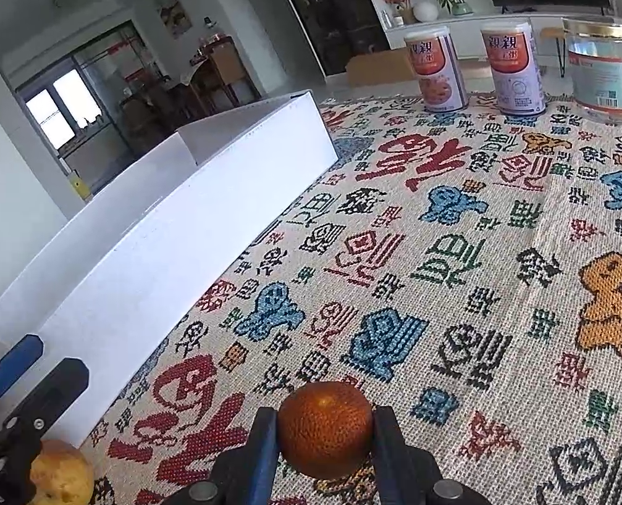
In this image, the depth of pixel (446, 147) is roughly 40.2 cm.
The distance from the camera to pixel (243, 115) is 49.9 cm.
The straight-line distance between pixel (20, 278) and pixel (188, 57) is 504.2 cm.
distance from pixel (302, 12) to pixel (382, 373) is roughly 372.0 cm
The camera depth at pixel (188, 57) is 451.3 cm.
The additional distance from the camera to pixel (302, 12), beyond pixel (20, 278), is 263.5 cm.
